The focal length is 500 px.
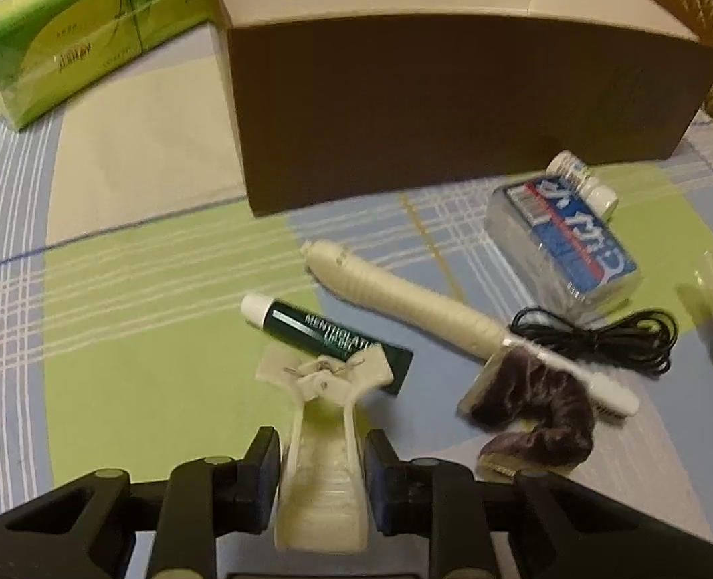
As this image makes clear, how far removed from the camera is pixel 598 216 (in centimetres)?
25.8

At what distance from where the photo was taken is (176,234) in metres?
0.268

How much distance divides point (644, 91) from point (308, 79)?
22.4 centimetres

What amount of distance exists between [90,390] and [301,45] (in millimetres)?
186

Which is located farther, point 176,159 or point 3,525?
point 176,159

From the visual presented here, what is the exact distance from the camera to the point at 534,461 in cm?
17.7

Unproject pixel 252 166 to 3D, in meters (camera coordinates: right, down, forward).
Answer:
(-0.053, -0.064, 0.247)

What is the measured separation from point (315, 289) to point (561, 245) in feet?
0.425

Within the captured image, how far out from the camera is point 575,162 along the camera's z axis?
28.8 cm

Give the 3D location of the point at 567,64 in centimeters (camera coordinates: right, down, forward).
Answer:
(11.9, -12.6, 24.1)

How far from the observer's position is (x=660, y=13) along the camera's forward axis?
300 millimetres

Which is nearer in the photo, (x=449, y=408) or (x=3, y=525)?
(x=3, y=525)

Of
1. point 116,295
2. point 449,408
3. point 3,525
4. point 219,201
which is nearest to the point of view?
point 3,525

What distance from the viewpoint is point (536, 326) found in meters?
0.231

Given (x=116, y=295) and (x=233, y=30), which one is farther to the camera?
(x=116, y=295)

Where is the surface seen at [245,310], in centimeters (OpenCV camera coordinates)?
(-5.2, 1.0, 23.0)

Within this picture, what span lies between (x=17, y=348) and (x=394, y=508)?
0.225 metres

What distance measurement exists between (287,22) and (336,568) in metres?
0.220

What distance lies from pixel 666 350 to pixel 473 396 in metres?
0.115

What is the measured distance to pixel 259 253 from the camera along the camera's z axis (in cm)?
26.4

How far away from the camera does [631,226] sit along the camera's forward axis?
0.978 ft

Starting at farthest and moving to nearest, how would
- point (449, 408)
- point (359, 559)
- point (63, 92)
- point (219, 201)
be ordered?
point (63, 92) → point (219, 201) → point (449, 408) → point (359, 559)

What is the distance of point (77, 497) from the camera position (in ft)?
0.259
